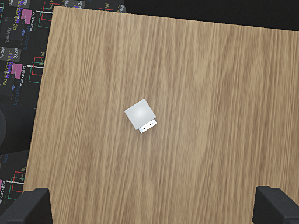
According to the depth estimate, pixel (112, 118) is 338mm from the camera.
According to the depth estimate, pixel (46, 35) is 1021mm from the camera.
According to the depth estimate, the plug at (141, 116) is 328mm from the camera.
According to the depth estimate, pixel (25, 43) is 1022mm from the camera.
